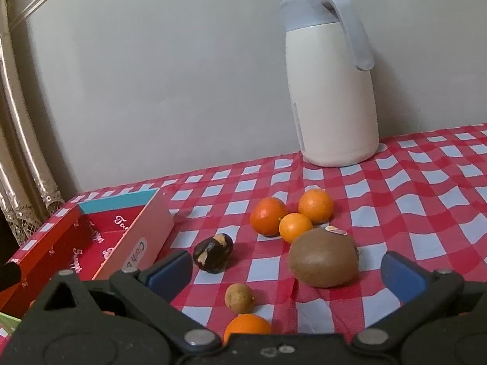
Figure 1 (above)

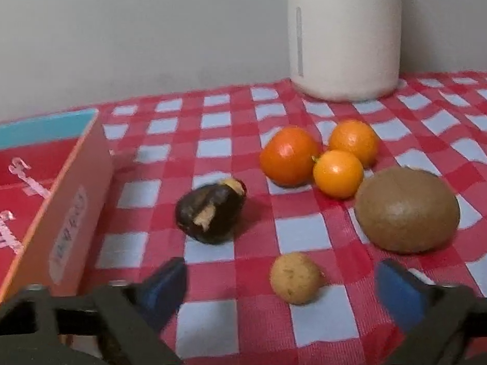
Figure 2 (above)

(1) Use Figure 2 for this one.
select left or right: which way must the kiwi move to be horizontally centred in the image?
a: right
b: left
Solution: b
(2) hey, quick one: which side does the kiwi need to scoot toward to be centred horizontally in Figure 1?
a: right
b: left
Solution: b
